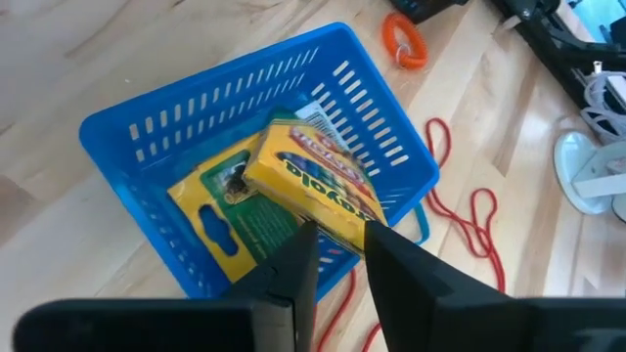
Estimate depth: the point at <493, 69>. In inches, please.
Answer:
14.3 inches
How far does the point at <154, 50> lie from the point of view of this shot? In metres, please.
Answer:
0.192 metres
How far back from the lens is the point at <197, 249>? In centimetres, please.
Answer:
16.2 centimetres
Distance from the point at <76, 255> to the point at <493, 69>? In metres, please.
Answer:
0.417 metres
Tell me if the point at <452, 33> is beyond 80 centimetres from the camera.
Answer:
no
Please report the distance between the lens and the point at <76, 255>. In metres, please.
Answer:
0.151 metres
